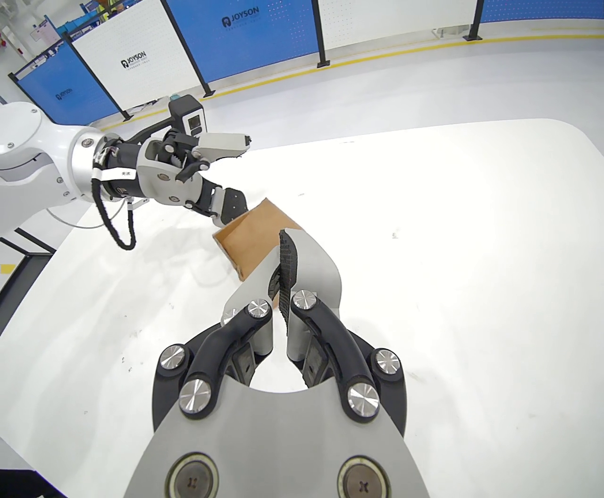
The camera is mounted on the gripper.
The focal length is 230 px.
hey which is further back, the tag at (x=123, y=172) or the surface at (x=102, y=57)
the surface at (x=102, y=57)

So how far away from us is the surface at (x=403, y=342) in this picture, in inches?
8.6 inches

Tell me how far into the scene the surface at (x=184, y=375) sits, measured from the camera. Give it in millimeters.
71 millimeters

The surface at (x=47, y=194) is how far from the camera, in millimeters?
229 millimeters

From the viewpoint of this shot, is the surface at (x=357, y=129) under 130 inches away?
yes

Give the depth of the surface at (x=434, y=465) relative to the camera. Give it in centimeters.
16.3 centimeters

